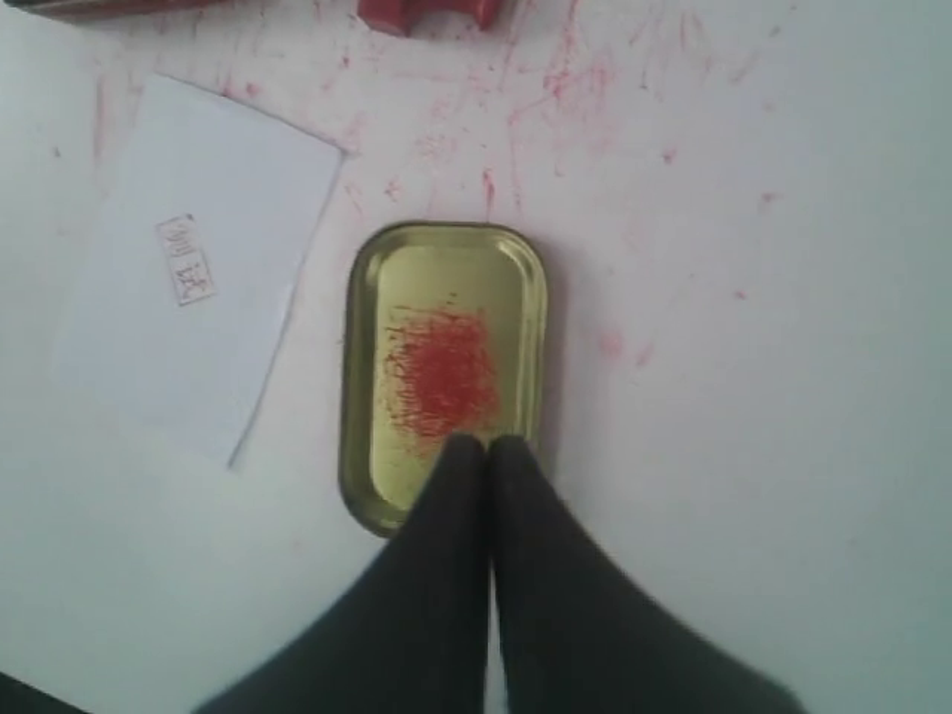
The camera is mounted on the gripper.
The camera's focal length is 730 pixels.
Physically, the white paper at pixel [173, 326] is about 15.2 centimetres in length.
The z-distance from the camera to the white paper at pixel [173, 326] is 33.6 centimetres.
